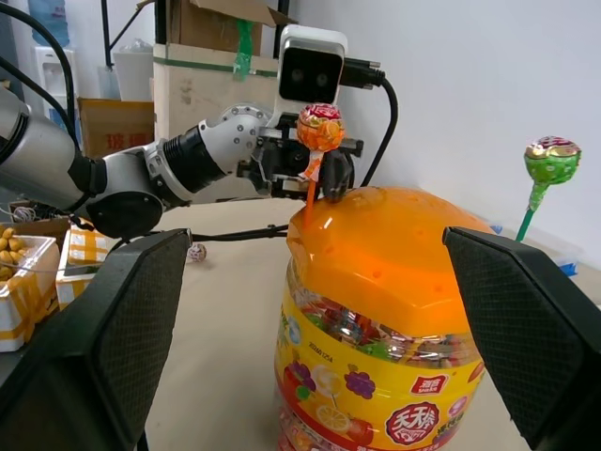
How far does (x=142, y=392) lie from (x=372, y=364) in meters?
0.13

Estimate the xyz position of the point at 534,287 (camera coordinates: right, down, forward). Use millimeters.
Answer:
(43, 11, 65)

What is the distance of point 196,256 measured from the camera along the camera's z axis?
51.6cm

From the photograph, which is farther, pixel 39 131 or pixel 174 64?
pixel 174 64

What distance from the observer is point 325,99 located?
262 millimetres

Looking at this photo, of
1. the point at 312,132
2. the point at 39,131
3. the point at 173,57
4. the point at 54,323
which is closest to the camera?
the point at 54,323

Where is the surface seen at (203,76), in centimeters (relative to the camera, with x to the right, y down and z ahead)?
(-26.6, -43.3, 106.4)

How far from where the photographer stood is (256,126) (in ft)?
1.06

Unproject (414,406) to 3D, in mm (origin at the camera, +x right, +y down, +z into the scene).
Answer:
(61, 92, 184)

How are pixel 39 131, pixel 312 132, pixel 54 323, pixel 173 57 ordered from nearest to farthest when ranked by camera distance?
pixel 54 323 < pixel 312 132 < pixel 39 131 < pixel 173 57

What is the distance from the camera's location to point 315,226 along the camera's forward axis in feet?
0.67

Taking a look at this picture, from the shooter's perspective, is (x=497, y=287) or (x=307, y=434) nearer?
(x=497, y=287)

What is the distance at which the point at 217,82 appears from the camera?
1099mm

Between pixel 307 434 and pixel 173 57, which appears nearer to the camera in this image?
pixel 307 434

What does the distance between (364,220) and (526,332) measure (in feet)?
0.46

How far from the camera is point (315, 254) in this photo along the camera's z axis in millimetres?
191

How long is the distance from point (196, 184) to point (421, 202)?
0.21 m

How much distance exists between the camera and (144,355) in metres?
0.07

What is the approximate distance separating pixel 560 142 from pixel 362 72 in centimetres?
13.0

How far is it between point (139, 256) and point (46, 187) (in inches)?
10.56

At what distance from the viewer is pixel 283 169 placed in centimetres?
26.3

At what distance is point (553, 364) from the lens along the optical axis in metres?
0.06

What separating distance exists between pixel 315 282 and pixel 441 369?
7.4 cm
